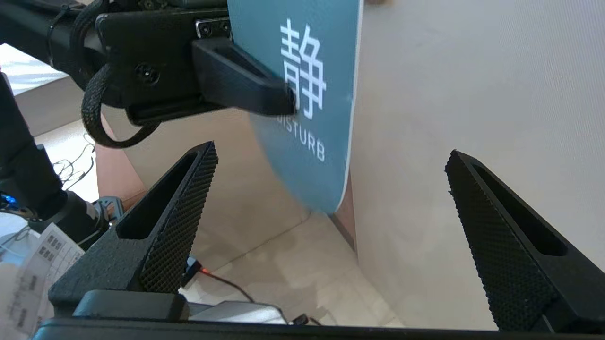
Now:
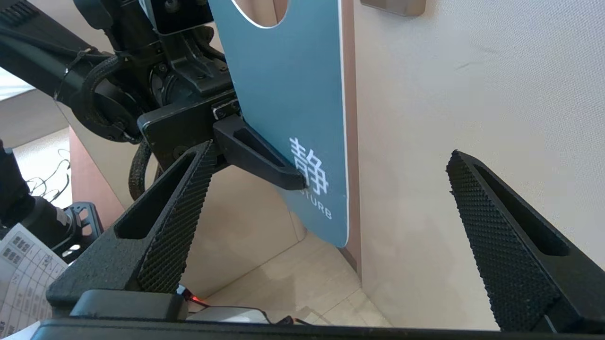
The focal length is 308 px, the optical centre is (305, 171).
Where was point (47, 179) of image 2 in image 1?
[74, 161]
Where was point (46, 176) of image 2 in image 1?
[73, 158]
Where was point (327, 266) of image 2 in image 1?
[327, 245]
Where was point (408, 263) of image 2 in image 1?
[393, 234]
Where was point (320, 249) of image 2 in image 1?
[321, 229]
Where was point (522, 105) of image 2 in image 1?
[456, 73]
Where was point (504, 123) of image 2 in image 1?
[446, 91]
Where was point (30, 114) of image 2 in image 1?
[59, 102]
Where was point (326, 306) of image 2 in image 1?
[324, 281]
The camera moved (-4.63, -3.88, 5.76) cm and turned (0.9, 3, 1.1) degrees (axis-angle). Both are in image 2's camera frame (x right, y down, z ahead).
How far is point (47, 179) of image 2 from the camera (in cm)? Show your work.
In image 1: (74, 161)
Lens distortion: small
Corrected for the turn = (74, 161) rotated by (-0.9, -3, -1.1) degrees = (48, 170)
Shift in y = 170 - 179 = -9 px, too small to triangulate
Depth by eye ≈ 154.8 cm
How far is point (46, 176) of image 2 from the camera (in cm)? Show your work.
In image 1: (73, 158)
Lens distortion: small
Corrected for the turn = (73, 158) rotated by (-0.9, -3, -1.1) degrees = (47, 167)
Shift in y = 167 - 176 = -9 px, too small to triangulate
Depth by eye ≈ 156.3 cm
